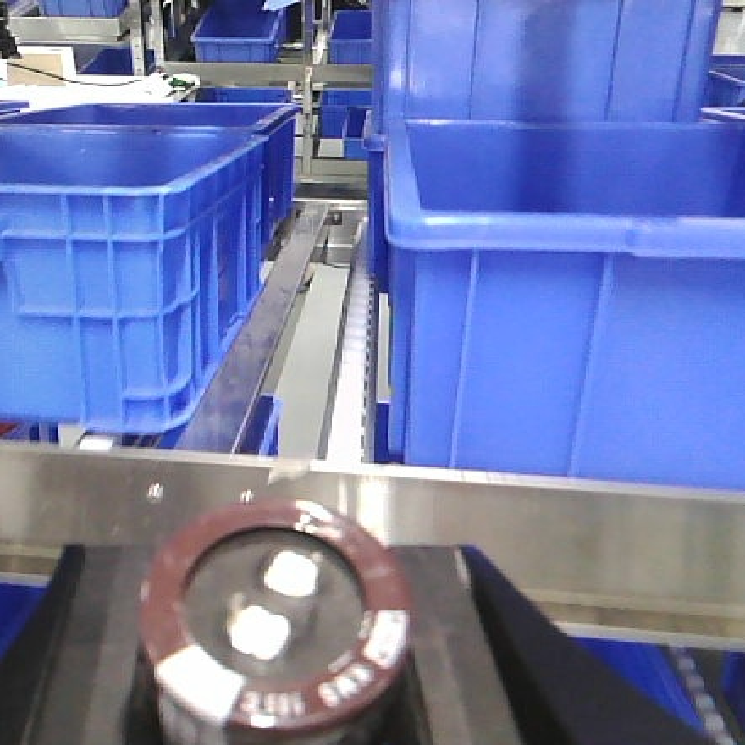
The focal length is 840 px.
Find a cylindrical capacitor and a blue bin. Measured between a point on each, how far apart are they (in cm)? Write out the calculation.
Cylindrical capacitor: at (275, 605), depth ≈ 9.4 cm
Blue bin: at (78, 295), depth ≈ 51.9 cm
Gap in the image plane ≈ 14.1 cm
Depth gap = 51.9 - 9.4 = 42.5 cm
Straight-line distance = sqrt(gap in the image plane^2 + depth gap^2) = sqrt(14.1^2 + 42.5^2) = 44.8 cm
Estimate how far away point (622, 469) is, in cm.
48.3
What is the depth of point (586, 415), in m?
0.470
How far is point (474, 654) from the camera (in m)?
0.089
